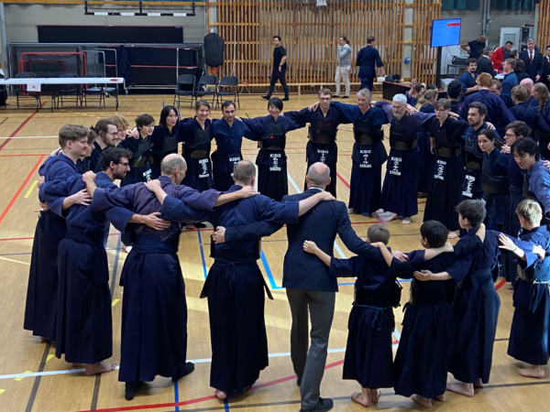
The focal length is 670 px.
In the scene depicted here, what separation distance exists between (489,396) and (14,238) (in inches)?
257

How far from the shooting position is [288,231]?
5067 mm

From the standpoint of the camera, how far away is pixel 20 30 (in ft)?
72.9

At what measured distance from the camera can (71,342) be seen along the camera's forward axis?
219 inches

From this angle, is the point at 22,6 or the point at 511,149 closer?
the point at 511,149

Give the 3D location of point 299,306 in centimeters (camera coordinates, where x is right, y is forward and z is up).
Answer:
(18, 503, -76)

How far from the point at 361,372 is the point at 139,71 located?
18456 millimetres

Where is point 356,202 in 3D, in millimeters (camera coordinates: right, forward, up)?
(1220, 9984, 48)

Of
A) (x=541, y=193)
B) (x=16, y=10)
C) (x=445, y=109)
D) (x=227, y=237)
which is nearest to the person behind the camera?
(x=227, y=237)

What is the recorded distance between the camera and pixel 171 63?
71.4 feet

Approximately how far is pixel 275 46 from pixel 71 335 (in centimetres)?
1599

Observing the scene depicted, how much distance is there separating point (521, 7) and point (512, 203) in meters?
19.2

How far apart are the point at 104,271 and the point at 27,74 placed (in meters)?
15.9

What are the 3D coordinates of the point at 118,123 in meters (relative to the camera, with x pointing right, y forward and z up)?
(-1.80, 7.79, 0.96)

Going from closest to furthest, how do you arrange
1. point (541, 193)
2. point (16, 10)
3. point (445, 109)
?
point (541, 193) → point (445, 109) → point (16, 10)

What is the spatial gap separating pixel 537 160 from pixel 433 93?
3.93 m

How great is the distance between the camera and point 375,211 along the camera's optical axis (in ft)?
32.8

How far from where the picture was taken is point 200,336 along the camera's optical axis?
637 cm

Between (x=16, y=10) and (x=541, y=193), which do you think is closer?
(x=541, y=193)

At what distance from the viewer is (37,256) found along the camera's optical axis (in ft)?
19.7

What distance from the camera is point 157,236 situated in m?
5.19

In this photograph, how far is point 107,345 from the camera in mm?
5616

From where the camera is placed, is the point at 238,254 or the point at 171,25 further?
the point at 171,25
